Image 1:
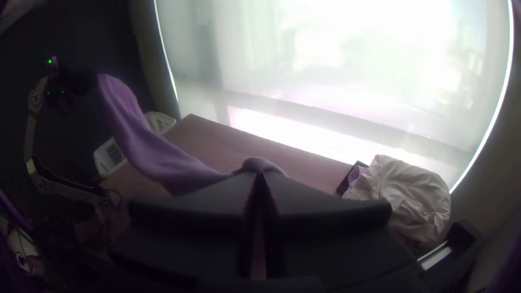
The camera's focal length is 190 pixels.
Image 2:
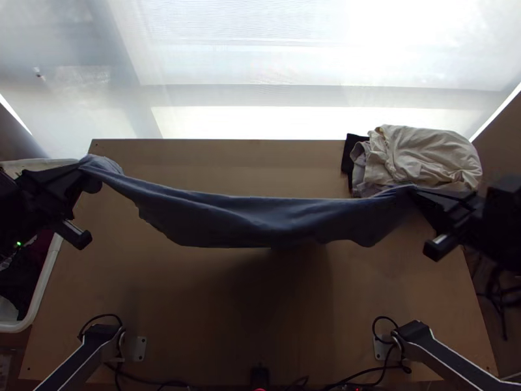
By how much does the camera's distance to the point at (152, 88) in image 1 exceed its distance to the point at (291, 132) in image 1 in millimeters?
673

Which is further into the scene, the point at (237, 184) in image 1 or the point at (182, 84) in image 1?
point at (182, 84) in image 1

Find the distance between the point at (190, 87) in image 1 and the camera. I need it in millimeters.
1175

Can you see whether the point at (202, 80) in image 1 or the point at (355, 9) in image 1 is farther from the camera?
point at (202, 80) in image 1

